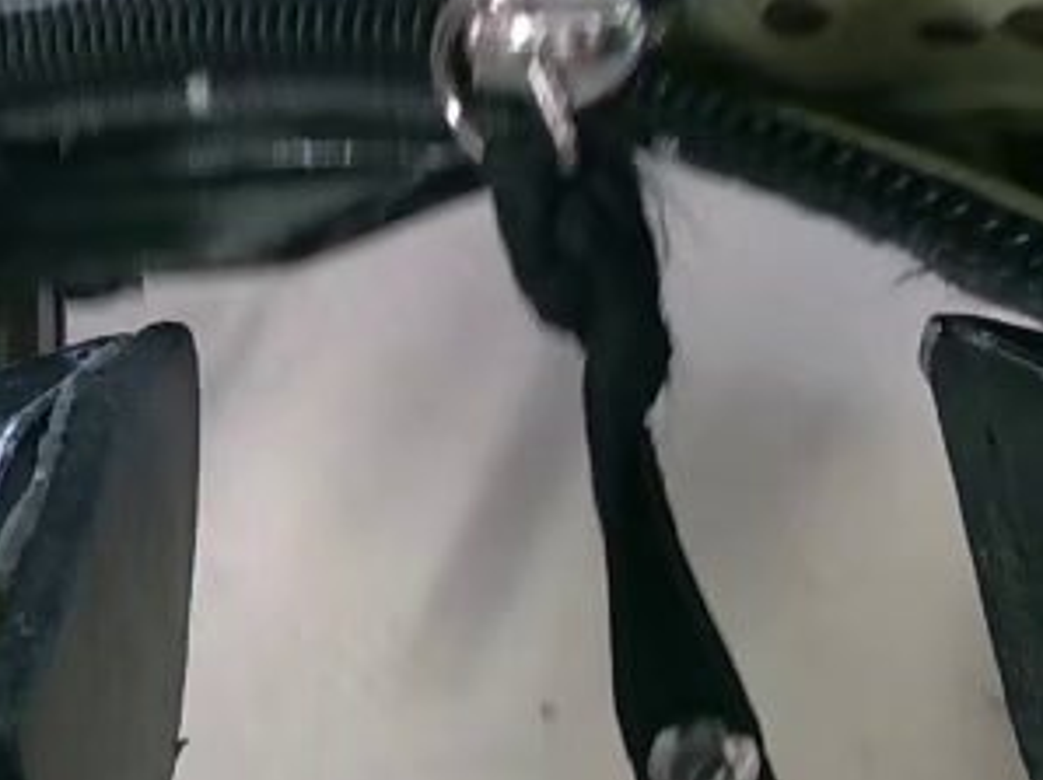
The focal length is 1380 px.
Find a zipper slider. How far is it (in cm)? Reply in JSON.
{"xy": [540, 26], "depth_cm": 8.7}
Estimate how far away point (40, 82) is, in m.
0.122
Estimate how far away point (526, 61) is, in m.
0.088
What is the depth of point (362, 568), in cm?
19.4
